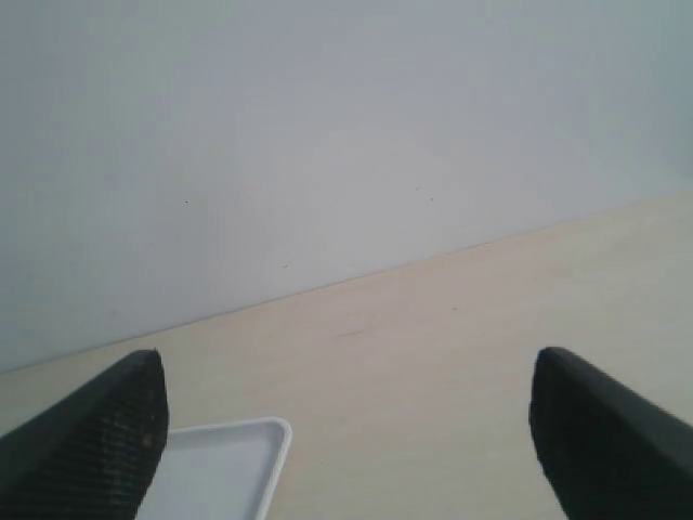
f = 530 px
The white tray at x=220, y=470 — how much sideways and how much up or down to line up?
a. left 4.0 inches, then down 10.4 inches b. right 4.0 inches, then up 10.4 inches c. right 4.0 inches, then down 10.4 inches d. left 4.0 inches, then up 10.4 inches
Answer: a. left 4.0 inches, then down 10.4 inches
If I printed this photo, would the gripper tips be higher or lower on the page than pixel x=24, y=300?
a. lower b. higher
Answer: a. lower
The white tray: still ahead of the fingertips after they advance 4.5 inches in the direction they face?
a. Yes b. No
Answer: a. Yes
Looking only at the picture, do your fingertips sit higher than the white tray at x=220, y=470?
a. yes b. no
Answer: a. yes
